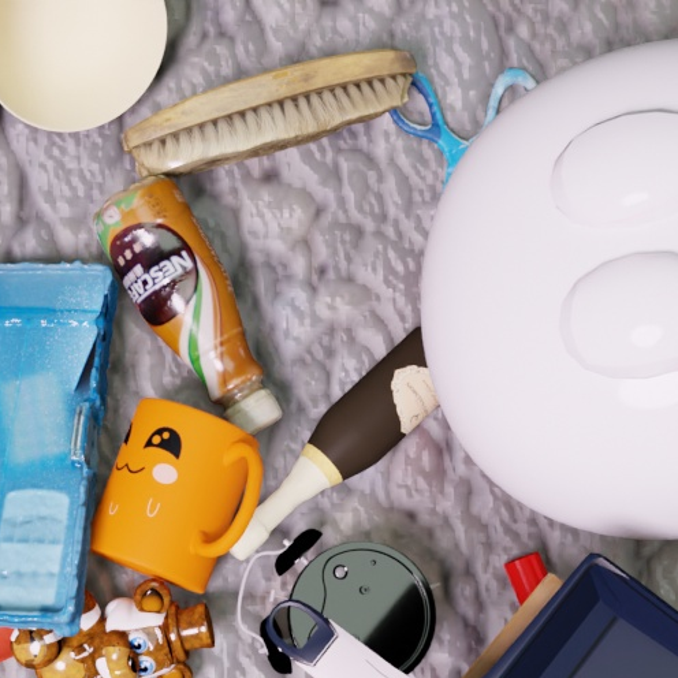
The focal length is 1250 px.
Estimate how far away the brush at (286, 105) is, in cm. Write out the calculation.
Edge pixels: (125, 152), (417, 68)
Real span across the line of sight ≈ 19.1 cm
Span in pixels = √((417 - 125)² + (152 - 68)²) = 304 px
Depth = focal length × real span / span in pixels = 1250 × 19.1 / 304 = 78.5 cm
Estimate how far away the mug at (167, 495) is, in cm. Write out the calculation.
Edge pixels: (211, 414), (147, 576)
Real span across the line of sight ≈ 10.3 cm
Span in pixels = √((211 - 147)² + (576 - 414)²) = 174 px
Depth = focal length × real span / span in pixels = 1250 × 10.3 / 174 = 74.0 cm
